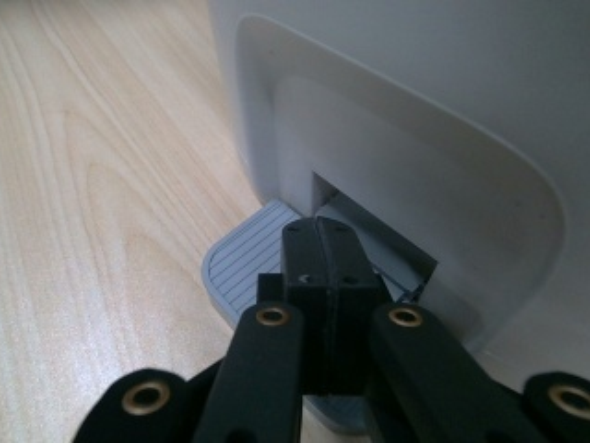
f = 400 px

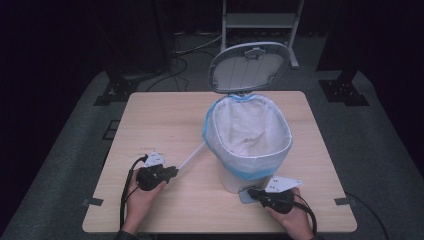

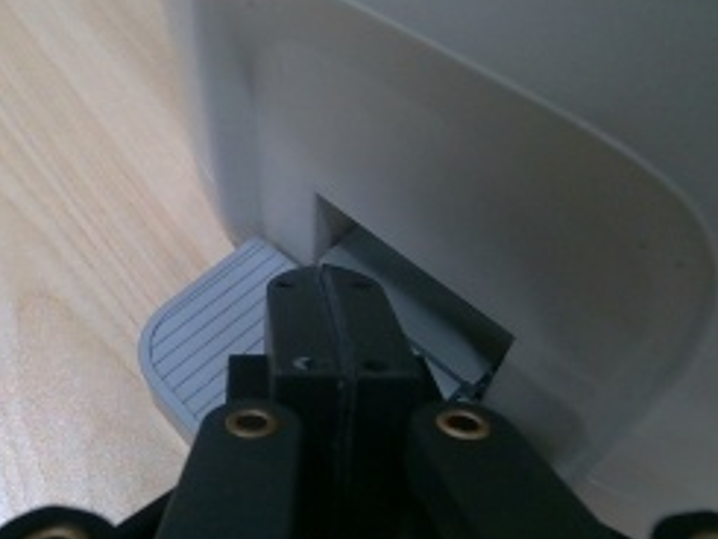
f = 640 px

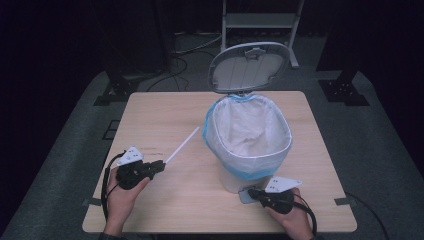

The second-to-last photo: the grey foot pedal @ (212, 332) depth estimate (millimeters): 114
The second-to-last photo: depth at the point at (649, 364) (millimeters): 73
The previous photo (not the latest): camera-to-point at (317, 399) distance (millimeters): 76
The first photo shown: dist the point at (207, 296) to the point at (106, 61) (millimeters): 146
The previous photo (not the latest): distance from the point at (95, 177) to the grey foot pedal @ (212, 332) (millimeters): 62
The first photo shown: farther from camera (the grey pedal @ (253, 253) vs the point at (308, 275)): grey pedal @ (253, 253)
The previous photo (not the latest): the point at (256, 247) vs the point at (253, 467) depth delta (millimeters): 57
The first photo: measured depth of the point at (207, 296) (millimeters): 122
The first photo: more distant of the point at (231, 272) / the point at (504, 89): point at (231, 272)
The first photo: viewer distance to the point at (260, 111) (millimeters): 104
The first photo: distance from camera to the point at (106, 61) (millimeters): 198
